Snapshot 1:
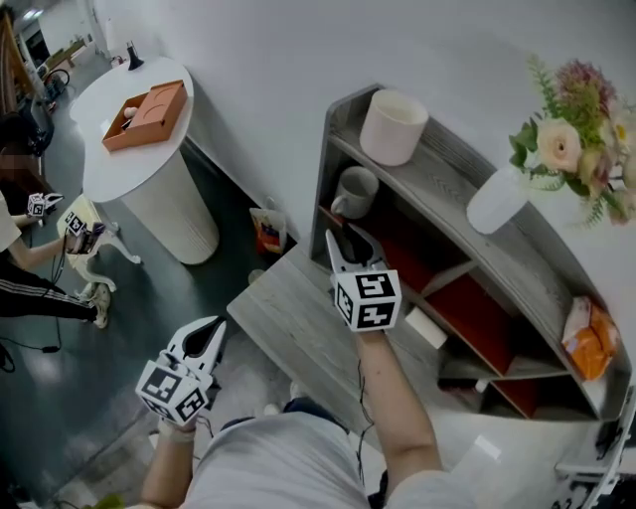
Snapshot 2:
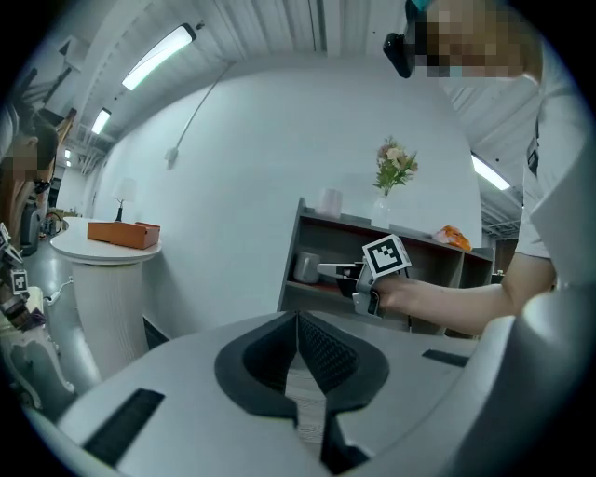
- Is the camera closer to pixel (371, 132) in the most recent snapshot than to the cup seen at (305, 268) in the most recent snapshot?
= no
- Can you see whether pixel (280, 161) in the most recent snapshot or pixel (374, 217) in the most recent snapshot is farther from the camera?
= pixel (280, 161) in the most recent snapshot
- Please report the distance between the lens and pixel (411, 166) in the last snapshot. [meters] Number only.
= 0.367
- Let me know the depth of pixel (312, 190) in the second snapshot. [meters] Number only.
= 0.578
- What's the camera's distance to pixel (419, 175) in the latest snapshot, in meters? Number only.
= 0.505
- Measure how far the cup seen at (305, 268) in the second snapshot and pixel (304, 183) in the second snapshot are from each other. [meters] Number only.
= 0.371
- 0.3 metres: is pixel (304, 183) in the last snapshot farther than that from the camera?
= yes
